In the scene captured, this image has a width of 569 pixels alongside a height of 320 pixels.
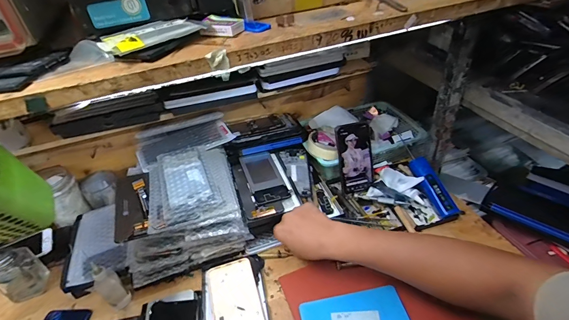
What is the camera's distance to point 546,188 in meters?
0.59

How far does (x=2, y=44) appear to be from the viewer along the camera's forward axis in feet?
1.03

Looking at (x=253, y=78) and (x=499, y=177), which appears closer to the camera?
(x=253, y=78)

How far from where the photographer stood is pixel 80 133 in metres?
0.58

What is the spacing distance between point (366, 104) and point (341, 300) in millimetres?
511

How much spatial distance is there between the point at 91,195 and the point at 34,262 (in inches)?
5.97

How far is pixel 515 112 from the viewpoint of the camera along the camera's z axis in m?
0.48

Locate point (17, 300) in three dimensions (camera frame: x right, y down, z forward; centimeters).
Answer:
(-46.1, 24.3, 55.6)

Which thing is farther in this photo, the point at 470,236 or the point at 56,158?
the point at 56,158

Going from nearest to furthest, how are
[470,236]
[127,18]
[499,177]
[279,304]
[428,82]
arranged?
[127,18] < [279,304] < [470,236] < [428,82] < [499,177]

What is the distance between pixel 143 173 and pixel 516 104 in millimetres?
629

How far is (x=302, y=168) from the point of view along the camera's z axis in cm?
69.5

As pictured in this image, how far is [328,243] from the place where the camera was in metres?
0.48

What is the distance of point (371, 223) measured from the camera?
602mm

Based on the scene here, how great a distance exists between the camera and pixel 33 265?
22.33 inches

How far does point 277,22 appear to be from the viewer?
1.249 ft

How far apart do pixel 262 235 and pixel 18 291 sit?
1.445ft

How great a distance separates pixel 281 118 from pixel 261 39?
0.40 m

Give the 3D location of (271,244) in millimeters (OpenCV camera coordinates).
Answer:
(-24, 155, 593)

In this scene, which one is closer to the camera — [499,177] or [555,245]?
[555,245]

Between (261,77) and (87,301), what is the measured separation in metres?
0.51

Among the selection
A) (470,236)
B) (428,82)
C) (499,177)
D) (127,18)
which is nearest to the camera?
(127,18)

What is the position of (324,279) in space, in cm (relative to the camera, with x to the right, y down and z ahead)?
(6.6, 19.8, 53.5)
